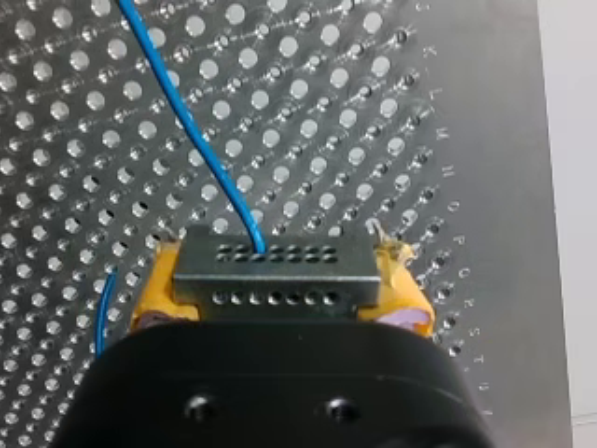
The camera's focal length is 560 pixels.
Which one is deeper in the image, the spot at [278, 223] or the spot at [84, 94]?
spot at [278, 223]

I'd like the distance from the camera to the spot at [362, 200]. (Unit: centimeters) Digits only.
33.1

How far away does the spot at [68, 73] sit from the point where this was shot, in centimeters? Digits only.
28.3

Checking: how far is the spot at [489, 213] from my camera right now, in centimeters? Digits only.
33.2

Distance from the spot at [278, 223] to the spot at [362, 200], in centimeters? Digits only.
5.2

